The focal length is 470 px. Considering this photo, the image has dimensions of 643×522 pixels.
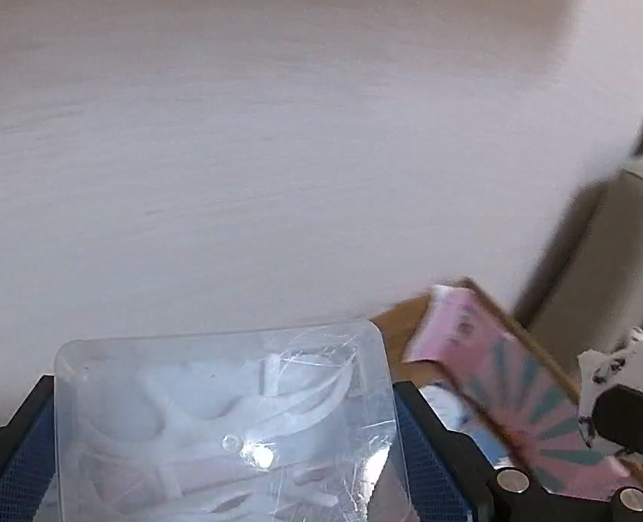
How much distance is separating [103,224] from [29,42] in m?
0.10

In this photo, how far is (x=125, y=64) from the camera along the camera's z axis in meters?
0.18

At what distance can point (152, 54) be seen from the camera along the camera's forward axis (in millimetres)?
180

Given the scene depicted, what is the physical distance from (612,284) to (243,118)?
18.97 inches

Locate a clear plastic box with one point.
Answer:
(220, 444)

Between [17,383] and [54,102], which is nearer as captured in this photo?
[54,102]

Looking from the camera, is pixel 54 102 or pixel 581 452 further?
pixel 581 452

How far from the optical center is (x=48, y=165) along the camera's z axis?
0.18m

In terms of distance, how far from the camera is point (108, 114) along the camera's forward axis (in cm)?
18.4

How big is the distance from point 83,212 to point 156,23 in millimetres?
97

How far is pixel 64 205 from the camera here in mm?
197

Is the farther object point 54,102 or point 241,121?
point 241,121

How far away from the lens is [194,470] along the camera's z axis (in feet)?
0.35

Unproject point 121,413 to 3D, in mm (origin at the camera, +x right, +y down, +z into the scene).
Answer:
(-50, 40, 108)

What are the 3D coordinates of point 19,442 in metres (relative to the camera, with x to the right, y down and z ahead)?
(-0.063, 0.039, 0.079)

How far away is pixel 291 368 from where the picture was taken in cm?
12.7

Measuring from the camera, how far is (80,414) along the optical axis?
103 millimetres

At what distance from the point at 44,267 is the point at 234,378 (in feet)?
0.49
